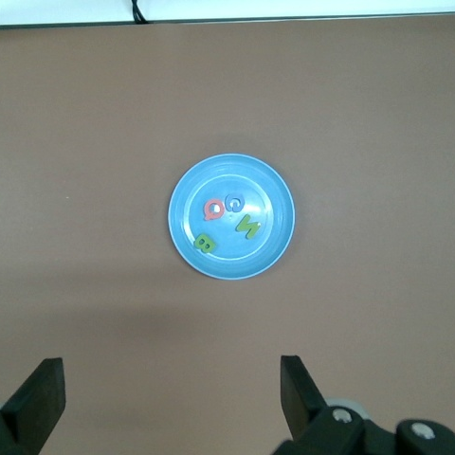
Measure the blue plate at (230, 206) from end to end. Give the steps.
True span ≈ 19.9 cm
Edges: (168, 216), (295, 216)
Span in pixels = 295 - 168 = 127 px
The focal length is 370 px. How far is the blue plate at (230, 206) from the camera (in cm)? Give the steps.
Distance from the camera = focal length * true span / span in pixels = 370 * 19.9 / 127 = 58.0 cm
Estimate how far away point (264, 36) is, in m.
0.595
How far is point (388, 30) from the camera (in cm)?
58.4
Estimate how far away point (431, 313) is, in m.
0.579
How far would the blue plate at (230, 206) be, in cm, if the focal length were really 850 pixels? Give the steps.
Distance from the camera = focal length * true span / span in pixels = 850 * 19.9 / 127 = 133.2 cm
